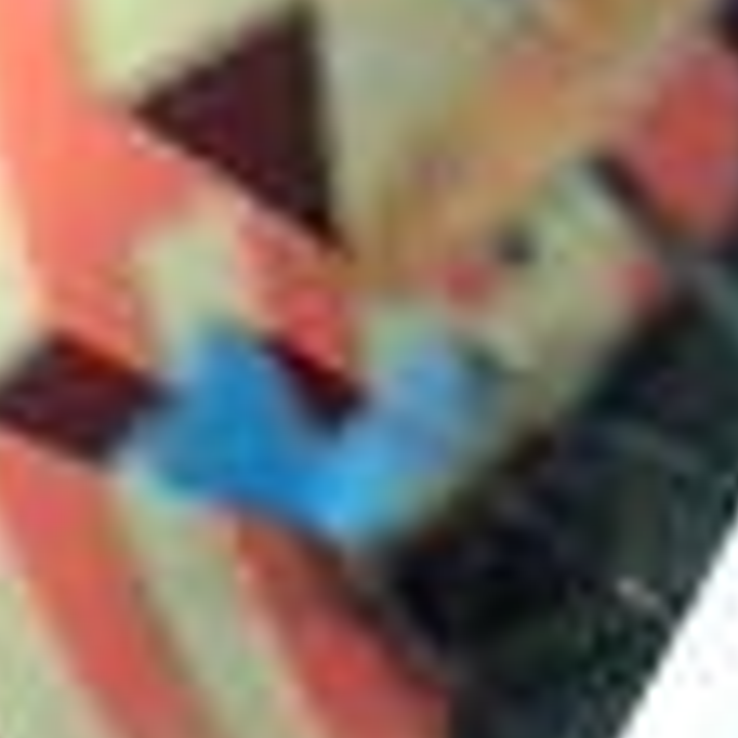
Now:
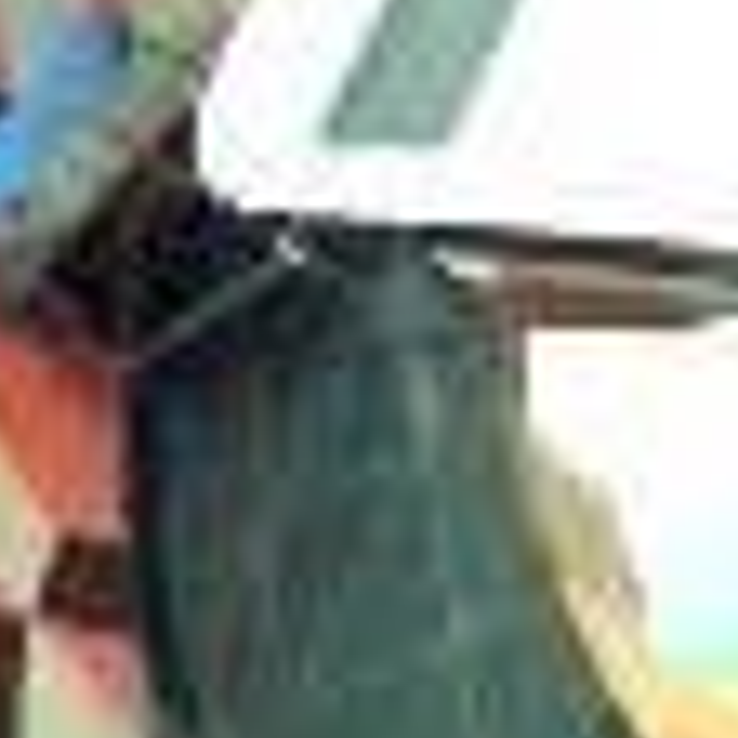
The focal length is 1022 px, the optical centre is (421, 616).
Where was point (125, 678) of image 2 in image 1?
out of view
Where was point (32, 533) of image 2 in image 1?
out of view
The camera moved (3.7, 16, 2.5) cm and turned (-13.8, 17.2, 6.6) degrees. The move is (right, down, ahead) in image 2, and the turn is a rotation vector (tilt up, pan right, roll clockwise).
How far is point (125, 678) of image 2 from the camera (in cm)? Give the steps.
Match in image 1: out of view, so can't triangulate
Depth ~ 189.6 cm
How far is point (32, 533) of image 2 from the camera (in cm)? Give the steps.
Match in image 1: out of view, so can't triangulate
Depth ~ 188.7 cm
